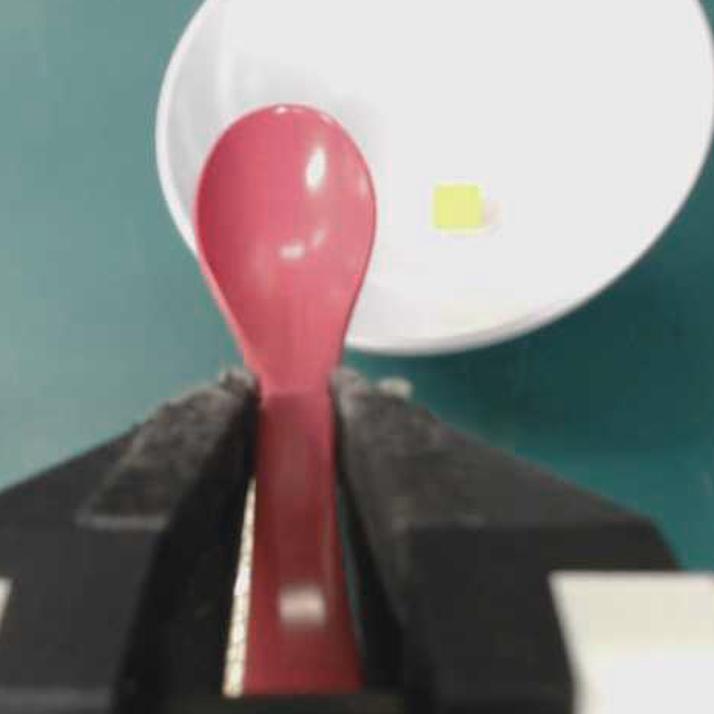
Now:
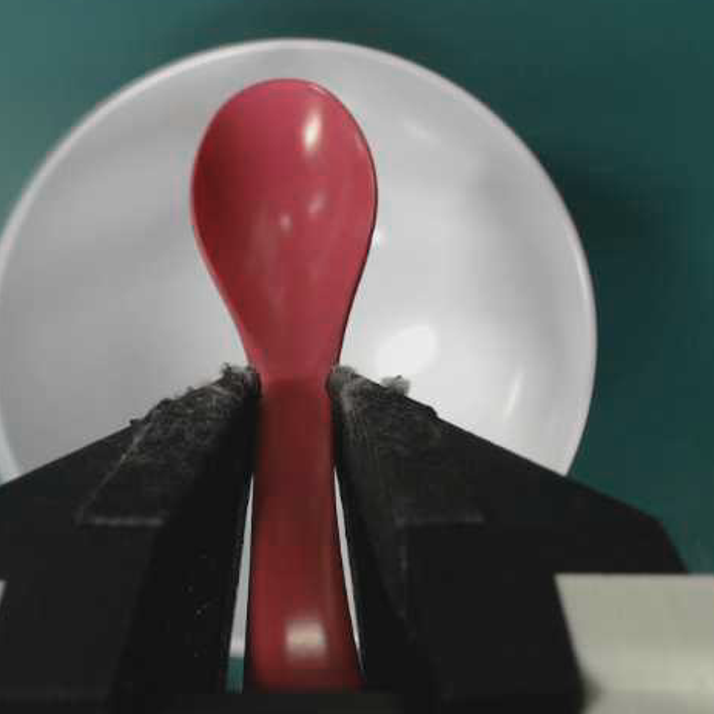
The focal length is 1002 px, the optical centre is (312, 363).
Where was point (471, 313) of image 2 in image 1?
[587, 126]
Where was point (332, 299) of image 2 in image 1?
moved
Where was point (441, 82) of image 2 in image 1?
out of view
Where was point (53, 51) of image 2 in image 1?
out of view
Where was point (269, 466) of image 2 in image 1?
moved
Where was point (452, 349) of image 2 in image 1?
[569, 162]
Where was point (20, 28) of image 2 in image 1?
out of view
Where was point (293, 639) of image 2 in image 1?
moved
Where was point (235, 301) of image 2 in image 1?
moved
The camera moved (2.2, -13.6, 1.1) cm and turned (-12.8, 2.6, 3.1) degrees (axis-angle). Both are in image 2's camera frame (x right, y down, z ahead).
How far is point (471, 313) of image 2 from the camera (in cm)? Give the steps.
In image 1: (587, 126)
Lens distortion: small
With the camera's turn undone = (587, 126) rotated by (12.8, -2.6, -3.1) degrees = (539, -138)
Parallax in y = -138 - 313 = -451 px
Pixels from centre = -138 - 363 = -501 px
Depth = (focal length × move down - pixels from centre × move ahead) / parallax = (1002 × (-13.6) - (-501) × 1.1) / (-451) = (-13627.2 - (-551.1)) / (-451) = -13076.1 / (-451) = 29.0 cm
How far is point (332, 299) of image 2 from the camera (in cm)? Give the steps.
In image 1: it moved, so can't triangulate
Estimated depth ≈ 17.5 cm
